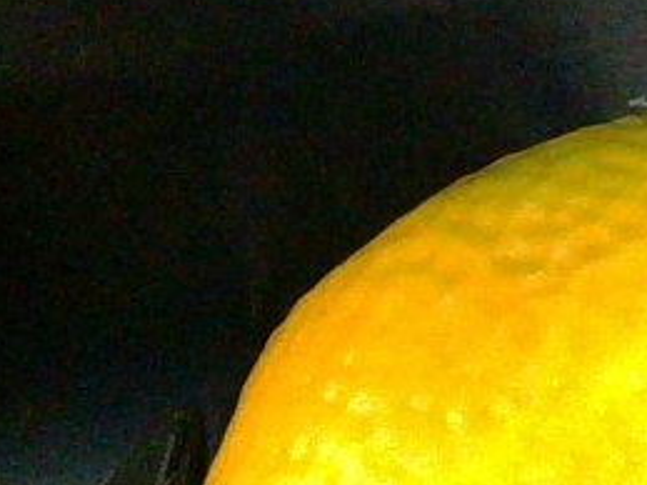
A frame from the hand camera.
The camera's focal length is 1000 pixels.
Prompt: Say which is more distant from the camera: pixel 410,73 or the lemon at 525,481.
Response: pixel 410,73

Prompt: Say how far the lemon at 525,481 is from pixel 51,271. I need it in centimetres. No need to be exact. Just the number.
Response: 8

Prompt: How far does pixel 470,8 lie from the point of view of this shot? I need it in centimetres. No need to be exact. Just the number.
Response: 12

